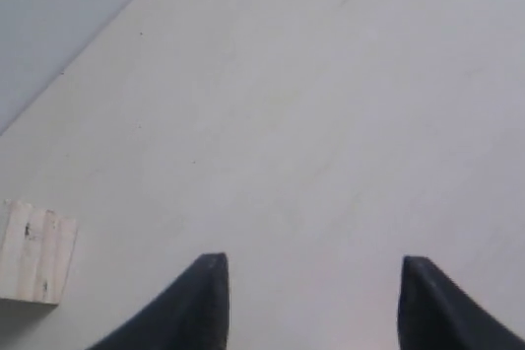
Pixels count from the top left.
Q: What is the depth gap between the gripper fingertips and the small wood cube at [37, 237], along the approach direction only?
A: 134 mm
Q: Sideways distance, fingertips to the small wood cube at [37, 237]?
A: Left 152 mm
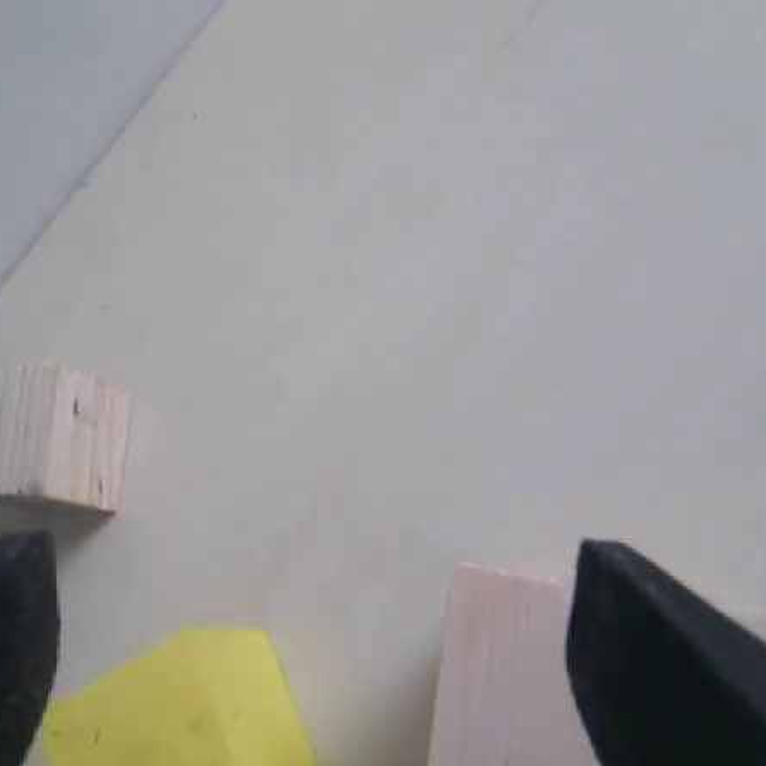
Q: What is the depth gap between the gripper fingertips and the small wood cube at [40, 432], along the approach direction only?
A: 189 mm
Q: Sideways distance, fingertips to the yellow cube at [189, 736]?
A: Left 38 mm
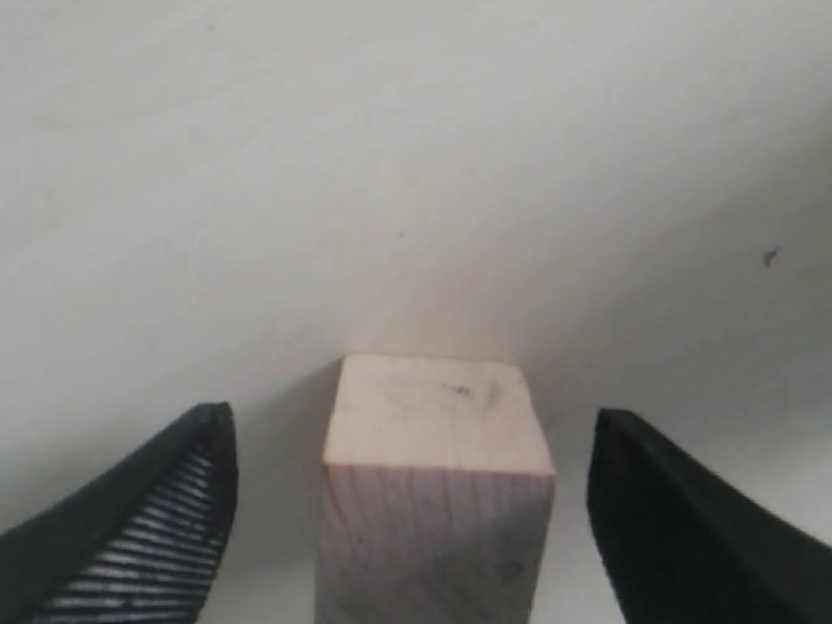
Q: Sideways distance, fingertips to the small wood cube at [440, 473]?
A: Right 3 mm
